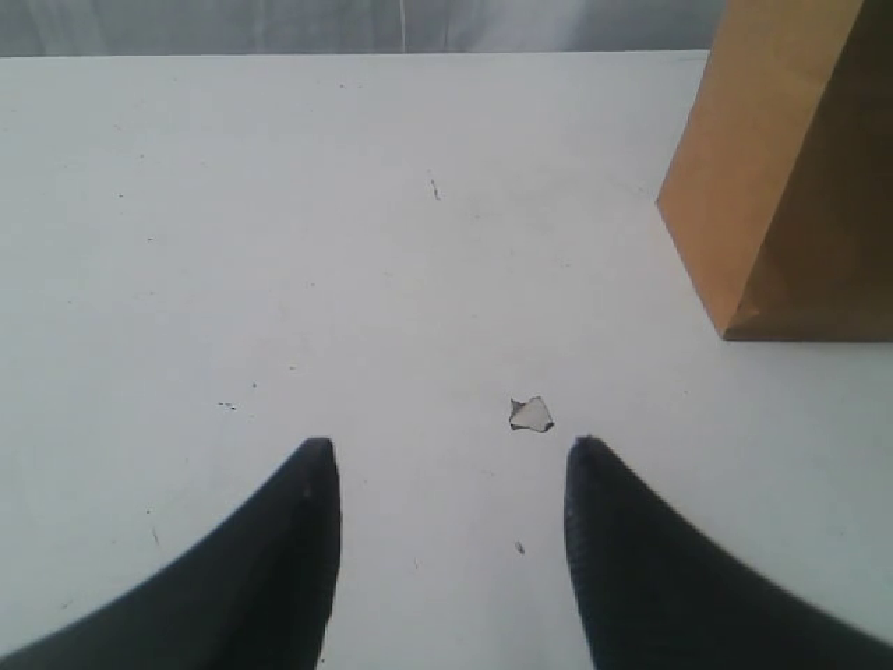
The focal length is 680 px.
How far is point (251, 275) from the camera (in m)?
0.420
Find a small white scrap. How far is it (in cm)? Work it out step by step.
Location: (530, 412)
Edge pixels: (509, 414), (550, 414)
Apparent size = 550 - 509 = 41 px
Physical size ≈ 2.0 cm
Distance = focal length * physical size / apparent size = 680 * 2.0 / 41 = 33.2 cm
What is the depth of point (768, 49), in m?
0.374
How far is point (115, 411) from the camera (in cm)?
33.3
